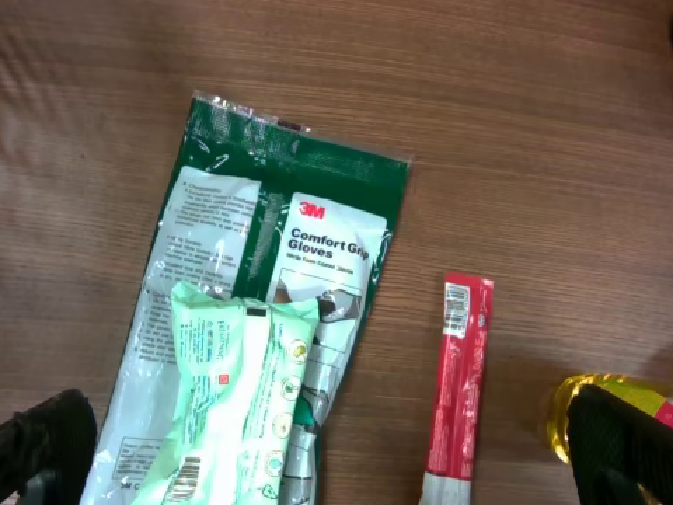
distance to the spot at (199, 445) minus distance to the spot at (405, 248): -2.5in.
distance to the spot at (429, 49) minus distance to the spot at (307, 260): 1.7in.
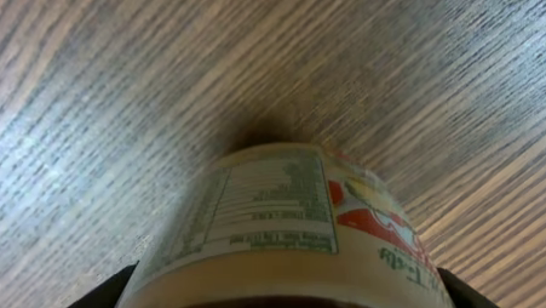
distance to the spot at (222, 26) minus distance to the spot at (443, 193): -1.0in.
